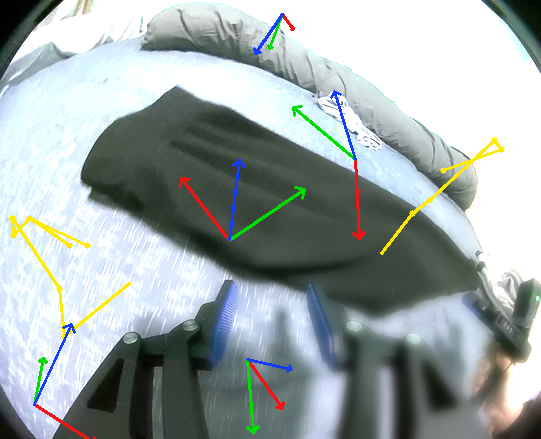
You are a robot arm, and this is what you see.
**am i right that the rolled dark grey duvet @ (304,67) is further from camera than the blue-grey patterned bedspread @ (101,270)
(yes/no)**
yes

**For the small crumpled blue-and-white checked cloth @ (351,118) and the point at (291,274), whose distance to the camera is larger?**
the small crumpled blue-and-white checked cloth @ (351,118)

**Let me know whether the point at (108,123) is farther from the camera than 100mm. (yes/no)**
yes

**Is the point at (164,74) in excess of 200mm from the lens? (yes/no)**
yes

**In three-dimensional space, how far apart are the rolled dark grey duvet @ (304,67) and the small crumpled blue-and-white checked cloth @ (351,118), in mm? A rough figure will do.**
254mm

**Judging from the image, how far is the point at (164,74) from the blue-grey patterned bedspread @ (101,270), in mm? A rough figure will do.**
452mm

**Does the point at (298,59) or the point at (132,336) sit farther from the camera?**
the point at (298,59)

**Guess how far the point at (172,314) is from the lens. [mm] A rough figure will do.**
124mm

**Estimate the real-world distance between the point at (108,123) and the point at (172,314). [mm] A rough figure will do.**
246mm

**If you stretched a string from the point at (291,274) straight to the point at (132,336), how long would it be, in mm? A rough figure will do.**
137mm

